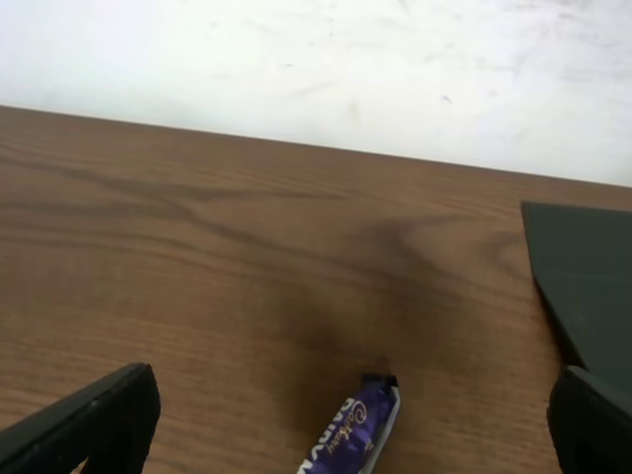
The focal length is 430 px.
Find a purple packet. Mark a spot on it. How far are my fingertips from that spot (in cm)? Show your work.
Where the fingertips would meet: pixel (346, 388), depth ≈ 9.5 cm
Purple packet: pixel (345, 452), depth ≈ 24.0 cm
Ahead = object depth - fingertip depth = 24.0 - 9.5 = 14.5 cm
Right of the fingertips ≈ -0.2 cm
Down from the fingertips ≈ 8.8 cm
Distance = √(ahead² + right² + down²) = √(14.5² + (-0.2)² + 8.8²) = 17.0 cm
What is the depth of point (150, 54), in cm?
42.0
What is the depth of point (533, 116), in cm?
40.5
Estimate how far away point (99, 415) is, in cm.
7.5
